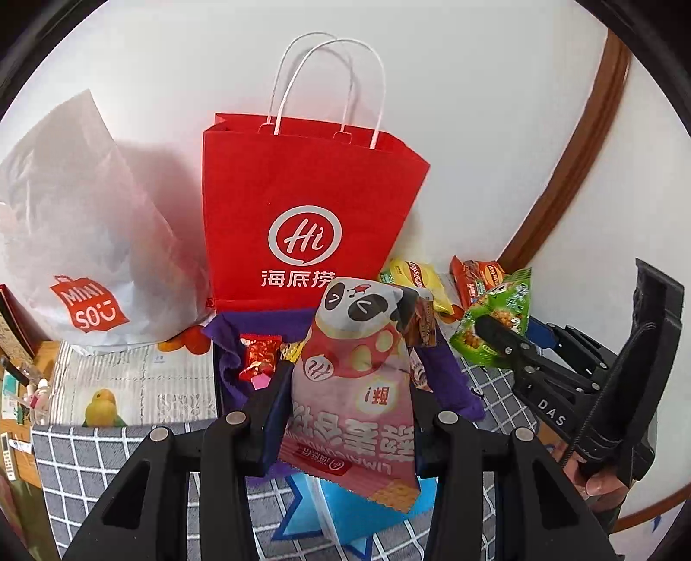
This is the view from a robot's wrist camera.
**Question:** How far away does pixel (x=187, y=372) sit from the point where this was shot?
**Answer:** 296 mm

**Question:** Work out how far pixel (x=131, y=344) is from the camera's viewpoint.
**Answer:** 281 mm

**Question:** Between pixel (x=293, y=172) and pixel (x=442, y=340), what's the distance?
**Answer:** 331 mm

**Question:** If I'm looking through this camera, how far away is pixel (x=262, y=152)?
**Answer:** 203 mm

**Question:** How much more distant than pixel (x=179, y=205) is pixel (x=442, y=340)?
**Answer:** 109 mm

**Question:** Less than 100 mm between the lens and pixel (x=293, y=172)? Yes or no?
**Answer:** no

